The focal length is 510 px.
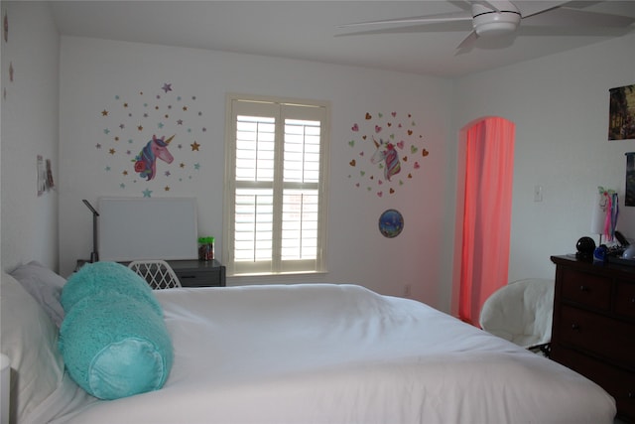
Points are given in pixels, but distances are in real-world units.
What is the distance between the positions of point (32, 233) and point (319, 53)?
2.51 m

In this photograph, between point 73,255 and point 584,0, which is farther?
point 73,255

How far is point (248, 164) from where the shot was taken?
4.30m

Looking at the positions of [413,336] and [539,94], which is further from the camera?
[539,94]

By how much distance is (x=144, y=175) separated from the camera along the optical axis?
4031 mm

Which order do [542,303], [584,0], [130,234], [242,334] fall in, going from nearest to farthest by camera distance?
[242,334] → [584,0] → [542,303] → [130,234]

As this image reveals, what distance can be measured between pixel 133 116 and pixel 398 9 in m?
2.21

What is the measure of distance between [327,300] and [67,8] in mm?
2374

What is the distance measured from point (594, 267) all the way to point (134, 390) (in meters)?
2.67

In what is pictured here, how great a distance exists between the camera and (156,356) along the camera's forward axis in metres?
1.54

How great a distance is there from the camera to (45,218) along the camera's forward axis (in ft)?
10.1

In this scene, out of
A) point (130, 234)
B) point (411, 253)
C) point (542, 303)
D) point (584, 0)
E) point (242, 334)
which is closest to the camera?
point (242, 334)

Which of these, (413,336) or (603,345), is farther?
(603,345)

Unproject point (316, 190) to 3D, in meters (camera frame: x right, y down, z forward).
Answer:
(-0.01, -0.19, 4.54)

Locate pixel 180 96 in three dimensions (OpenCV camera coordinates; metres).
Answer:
(-1.10, -0.92, 4.09)

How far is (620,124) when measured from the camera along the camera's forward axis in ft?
11.0

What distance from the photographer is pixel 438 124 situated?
495cm

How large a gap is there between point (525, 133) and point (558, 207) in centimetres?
68

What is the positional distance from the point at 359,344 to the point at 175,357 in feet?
2.36

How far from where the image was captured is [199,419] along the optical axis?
1.53 meters

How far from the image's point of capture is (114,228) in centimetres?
393

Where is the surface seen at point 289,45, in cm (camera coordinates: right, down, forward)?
(-21, -126, 386)

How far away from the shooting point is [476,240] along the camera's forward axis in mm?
5094
